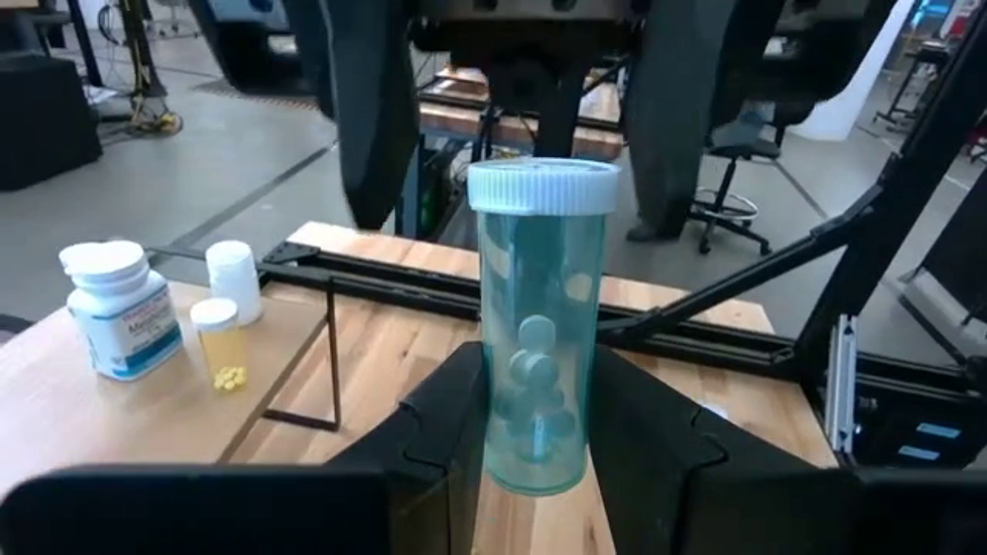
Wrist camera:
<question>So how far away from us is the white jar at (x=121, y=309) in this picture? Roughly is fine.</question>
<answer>Around 32 centimetres.</answer>
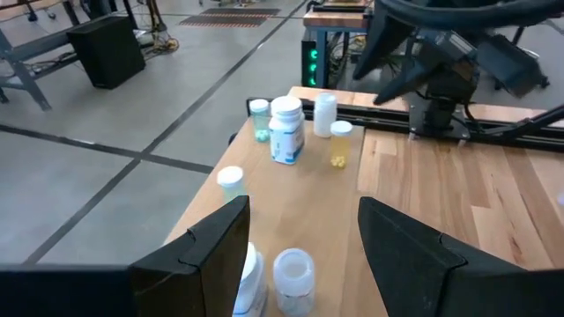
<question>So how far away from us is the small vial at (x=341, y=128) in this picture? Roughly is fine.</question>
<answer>Around 36 centimetres.</answer>
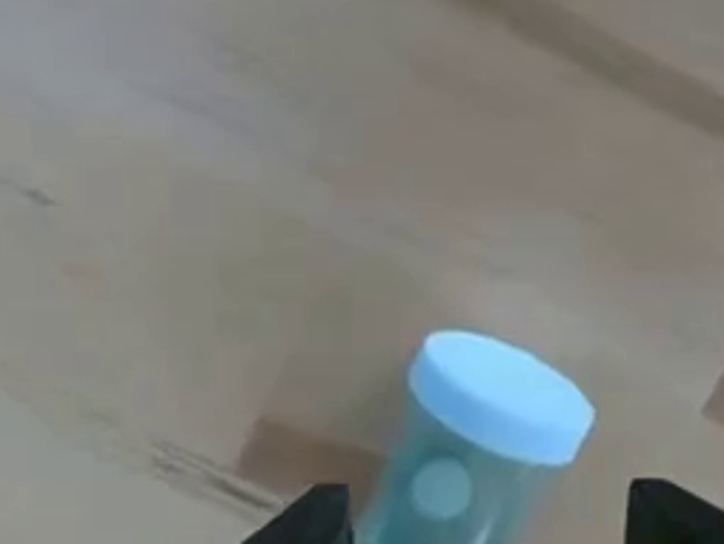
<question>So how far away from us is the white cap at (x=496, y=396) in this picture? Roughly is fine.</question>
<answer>Around 14 centimetres.</answer>
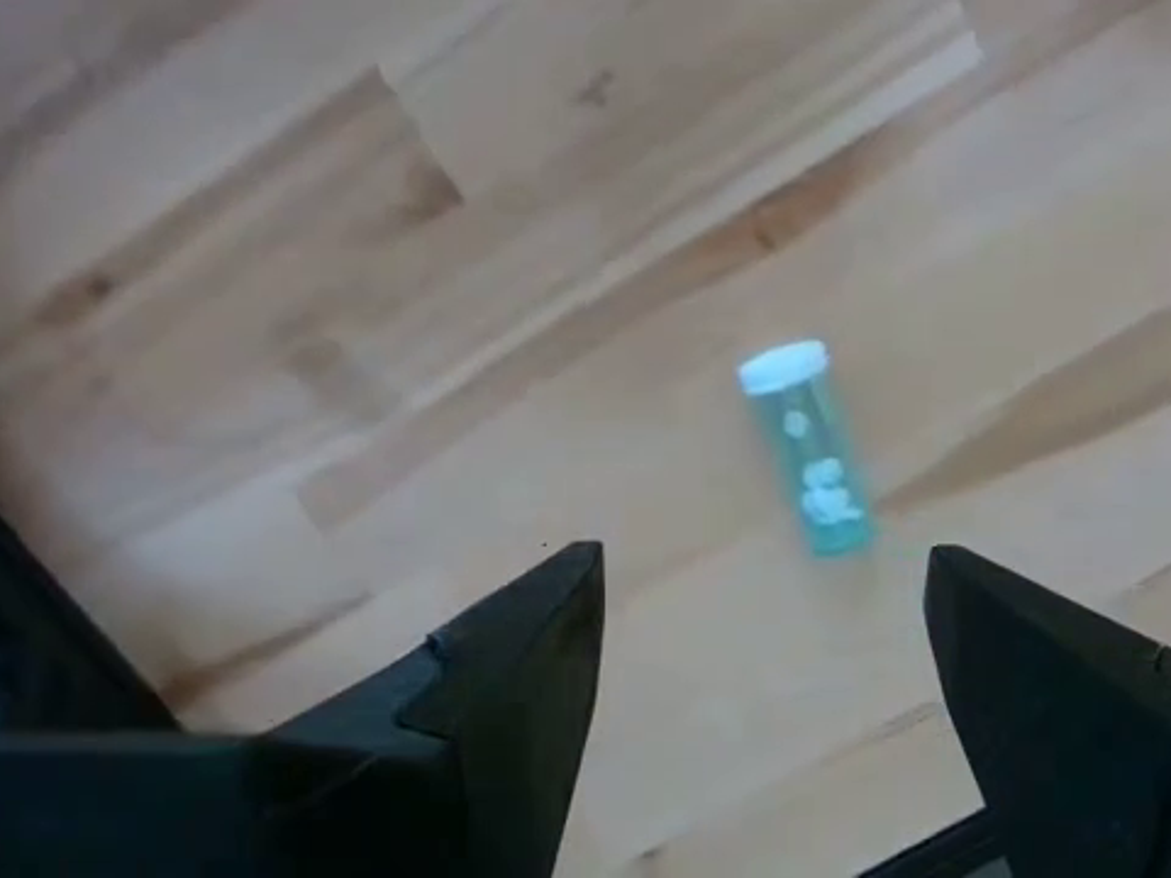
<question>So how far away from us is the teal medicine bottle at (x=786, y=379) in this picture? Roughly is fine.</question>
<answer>Around 24 centimetres.</answer>
